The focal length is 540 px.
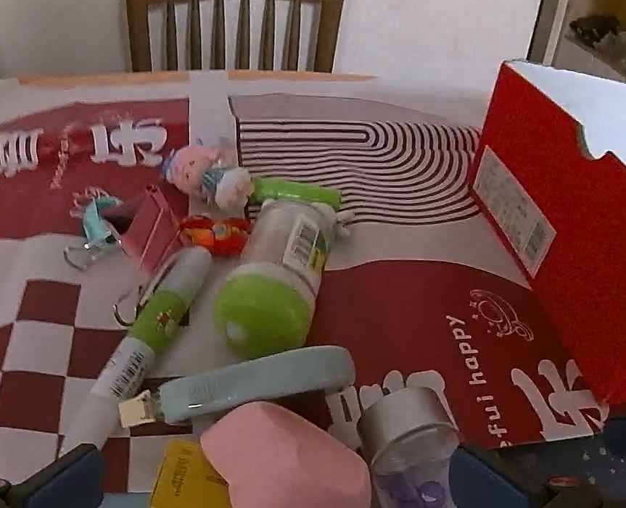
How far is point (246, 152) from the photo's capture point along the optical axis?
41.4 cm

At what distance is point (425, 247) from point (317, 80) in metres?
0.287

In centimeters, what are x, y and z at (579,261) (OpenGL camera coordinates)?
(15.4, -0.1, -28.7)

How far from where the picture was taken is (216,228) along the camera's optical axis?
324 mm

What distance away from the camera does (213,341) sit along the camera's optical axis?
10.67 inches

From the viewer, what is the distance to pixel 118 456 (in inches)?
8.34

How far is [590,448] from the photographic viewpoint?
24.3 cm

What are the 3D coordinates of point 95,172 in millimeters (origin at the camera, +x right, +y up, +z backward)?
(-160, 63, -378)

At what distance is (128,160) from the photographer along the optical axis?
0.394m

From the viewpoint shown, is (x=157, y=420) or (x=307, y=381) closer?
(x=307, y=381)

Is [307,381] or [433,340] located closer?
[307,381]

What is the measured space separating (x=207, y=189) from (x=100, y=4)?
3.073 ft

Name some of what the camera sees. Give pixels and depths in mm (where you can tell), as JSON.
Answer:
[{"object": "green-capped bottle", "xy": [274, 286], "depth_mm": 246}, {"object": "pale blue band", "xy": [254, 382]}, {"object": "yellow box", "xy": [186, 500], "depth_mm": 172}, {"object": "marker pen", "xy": [154, 335], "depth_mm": 251}, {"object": "small doll", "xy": [205, 172], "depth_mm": 350}, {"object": "pink cup", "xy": [291, 488], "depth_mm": 171}]

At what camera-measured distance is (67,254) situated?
0.302 metres

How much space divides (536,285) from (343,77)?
0.341 meters

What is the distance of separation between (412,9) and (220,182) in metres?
1.046

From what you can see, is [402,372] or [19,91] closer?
[402,372]

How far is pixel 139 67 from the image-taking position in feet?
3.474
